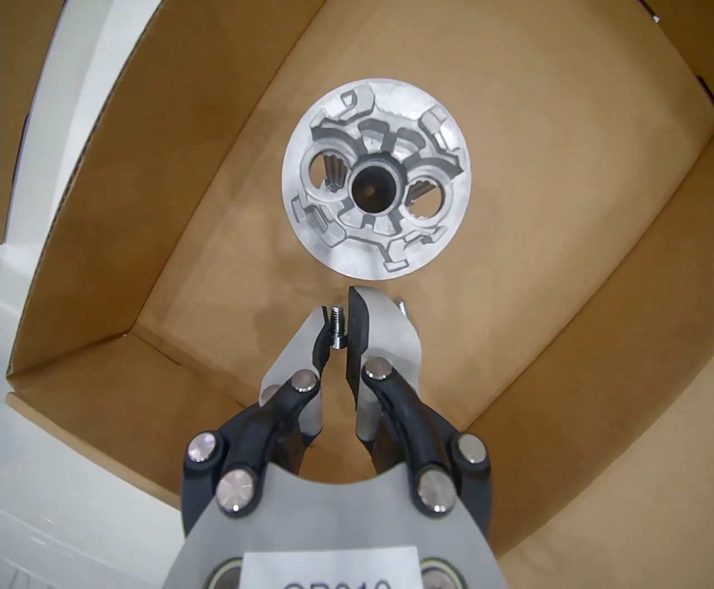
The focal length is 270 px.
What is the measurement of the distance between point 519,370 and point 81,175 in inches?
8.53

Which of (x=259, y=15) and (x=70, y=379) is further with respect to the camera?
(x=70, y=379)

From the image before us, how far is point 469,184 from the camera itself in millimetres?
82

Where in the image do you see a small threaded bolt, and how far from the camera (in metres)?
(337, 325), 0.122 metres

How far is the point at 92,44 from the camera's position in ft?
0.39

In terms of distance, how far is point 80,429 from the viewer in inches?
3.85

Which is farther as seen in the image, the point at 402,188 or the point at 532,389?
the point at 532,389

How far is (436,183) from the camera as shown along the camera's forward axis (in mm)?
81

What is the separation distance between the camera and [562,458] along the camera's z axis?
117mm

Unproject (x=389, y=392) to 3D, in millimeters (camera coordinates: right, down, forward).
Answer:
(12, 29, 81)

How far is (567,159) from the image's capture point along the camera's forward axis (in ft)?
0.43

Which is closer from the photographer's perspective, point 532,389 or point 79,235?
point 79,235

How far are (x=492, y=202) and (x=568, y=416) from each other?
11.4 cm

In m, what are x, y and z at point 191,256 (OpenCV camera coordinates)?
(-0.086, -0.022, 0.144)

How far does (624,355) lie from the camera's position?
0.12 metres

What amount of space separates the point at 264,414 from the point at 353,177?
0.07m

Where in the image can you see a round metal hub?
(376, 178)

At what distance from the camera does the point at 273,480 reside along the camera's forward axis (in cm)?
6.1

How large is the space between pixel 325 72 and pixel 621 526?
0.790 ft
